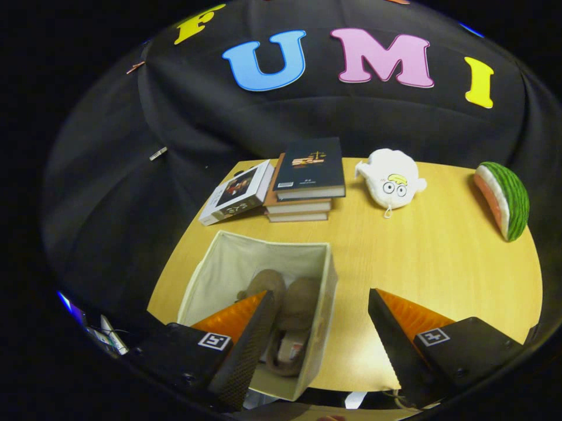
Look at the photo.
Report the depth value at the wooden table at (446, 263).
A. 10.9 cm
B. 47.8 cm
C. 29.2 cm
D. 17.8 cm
C

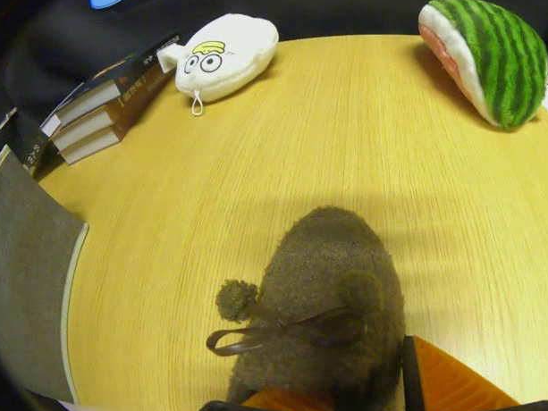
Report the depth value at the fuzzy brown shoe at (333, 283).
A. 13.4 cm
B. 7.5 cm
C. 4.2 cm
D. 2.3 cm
A

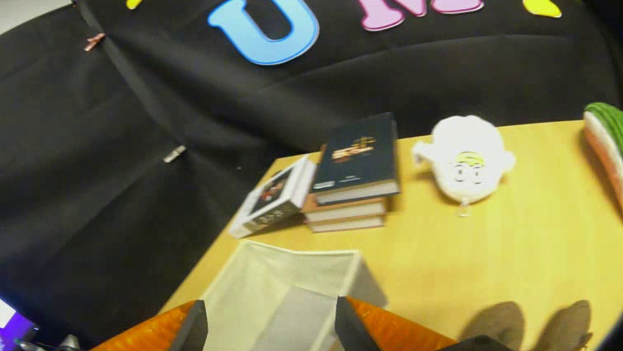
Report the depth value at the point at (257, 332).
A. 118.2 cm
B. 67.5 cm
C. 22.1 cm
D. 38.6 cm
D

